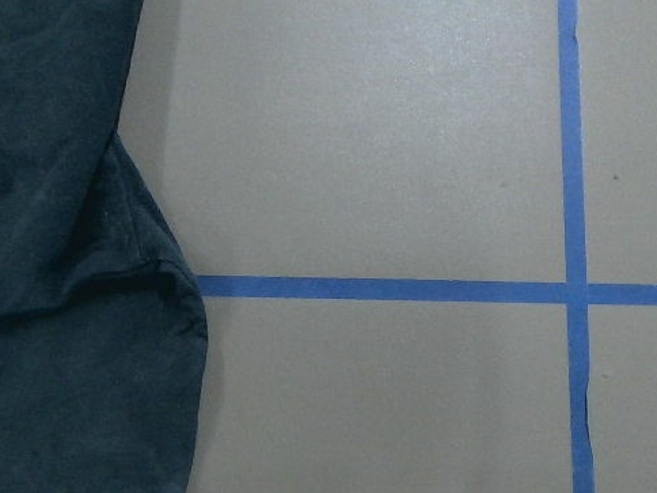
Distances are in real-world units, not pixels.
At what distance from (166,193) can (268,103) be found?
0.066 meters

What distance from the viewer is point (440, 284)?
11.49 inches

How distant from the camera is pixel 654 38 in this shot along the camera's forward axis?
31.2cm

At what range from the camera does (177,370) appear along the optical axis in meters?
0.282

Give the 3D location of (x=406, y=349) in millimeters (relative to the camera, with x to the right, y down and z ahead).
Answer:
(36, 47, 287)

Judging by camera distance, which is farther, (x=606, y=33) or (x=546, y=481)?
(x=606, y=33)

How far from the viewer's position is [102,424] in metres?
0.278

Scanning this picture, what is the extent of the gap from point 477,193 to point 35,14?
23.2cm

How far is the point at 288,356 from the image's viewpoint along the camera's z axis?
11.30 inches

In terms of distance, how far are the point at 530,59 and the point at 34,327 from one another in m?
0.268

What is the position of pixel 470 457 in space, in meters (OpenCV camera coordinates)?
(0.063, 0.094, 0.278)

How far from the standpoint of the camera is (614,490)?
27.4cm

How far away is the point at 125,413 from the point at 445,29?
0.781ft

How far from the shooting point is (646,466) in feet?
0.905

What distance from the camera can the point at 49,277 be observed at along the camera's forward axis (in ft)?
0.926

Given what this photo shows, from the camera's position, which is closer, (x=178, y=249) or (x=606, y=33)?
(x=178, y=249)

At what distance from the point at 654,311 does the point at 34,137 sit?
0.300 metres

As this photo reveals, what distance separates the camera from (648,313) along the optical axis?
28.8 centimetres

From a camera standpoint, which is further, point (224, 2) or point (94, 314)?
point (224, 2)

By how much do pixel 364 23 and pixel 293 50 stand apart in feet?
0.125

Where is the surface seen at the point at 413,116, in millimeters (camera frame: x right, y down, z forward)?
(42, -64, 307)
